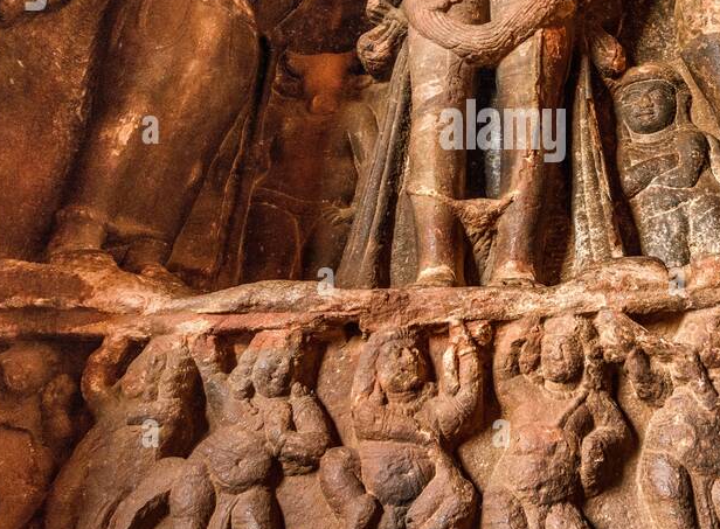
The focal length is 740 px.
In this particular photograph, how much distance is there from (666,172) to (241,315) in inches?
85.1

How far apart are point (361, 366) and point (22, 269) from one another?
62.8 inches

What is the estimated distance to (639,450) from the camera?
8.58ft

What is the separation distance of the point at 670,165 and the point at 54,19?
336 centimetres

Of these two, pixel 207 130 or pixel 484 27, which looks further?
pixel 207 130

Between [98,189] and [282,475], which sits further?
[98,189]

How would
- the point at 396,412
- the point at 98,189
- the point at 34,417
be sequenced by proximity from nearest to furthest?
the point at 396,412 → the point at 34,417 → the point at 98,189

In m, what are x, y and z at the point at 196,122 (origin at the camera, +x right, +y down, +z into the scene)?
(-0.87, -0.80, 4.22)

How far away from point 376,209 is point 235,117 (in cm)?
123

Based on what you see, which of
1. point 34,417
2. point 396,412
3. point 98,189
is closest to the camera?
point 396,412

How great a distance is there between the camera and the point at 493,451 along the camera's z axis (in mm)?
2726

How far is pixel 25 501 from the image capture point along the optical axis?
310 centimetres

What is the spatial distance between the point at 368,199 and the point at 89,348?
1383mm

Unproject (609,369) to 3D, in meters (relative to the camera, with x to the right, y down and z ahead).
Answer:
(0.93, 0.39, 2.67)

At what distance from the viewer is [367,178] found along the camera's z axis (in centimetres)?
391

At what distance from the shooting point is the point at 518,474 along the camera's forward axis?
2.57 meters

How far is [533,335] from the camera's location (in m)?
2.76

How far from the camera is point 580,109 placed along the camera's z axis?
3.65 metres

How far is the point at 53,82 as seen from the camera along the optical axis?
4.15 metres

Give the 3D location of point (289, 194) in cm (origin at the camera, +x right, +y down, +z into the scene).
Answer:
(-39, -42, 444)

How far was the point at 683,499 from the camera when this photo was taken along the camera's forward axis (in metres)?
2.41

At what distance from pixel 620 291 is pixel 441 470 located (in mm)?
932
